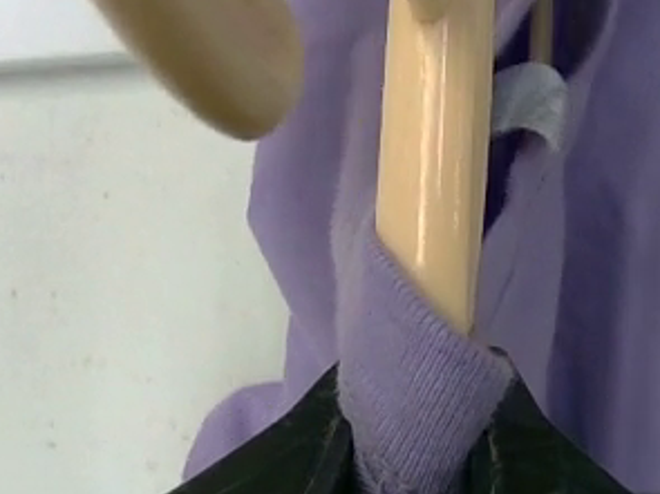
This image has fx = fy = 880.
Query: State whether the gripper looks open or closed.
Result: The gripper looks closed, with its dark fingers pinching the ribbed fabric.
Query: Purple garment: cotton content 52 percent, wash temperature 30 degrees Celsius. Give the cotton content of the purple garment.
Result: 52 percent
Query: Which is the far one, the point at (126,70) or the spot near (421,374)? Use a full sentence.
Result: Given the point at (126,70) and the spot near (421,374), the farther one from the lens is the point at (126,70).
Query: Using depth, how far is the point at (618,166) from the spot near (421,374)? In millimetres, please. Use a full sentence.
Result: Between the point at (618,166) and the spot near (421,374), the distance is 148 mm.
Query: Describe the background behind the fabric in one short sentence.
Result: The background is a plain off-white surface with a few faint specks.
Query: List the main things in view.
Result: Purple fabric, pale wooden pieces, dark gripper fingers, off-white background
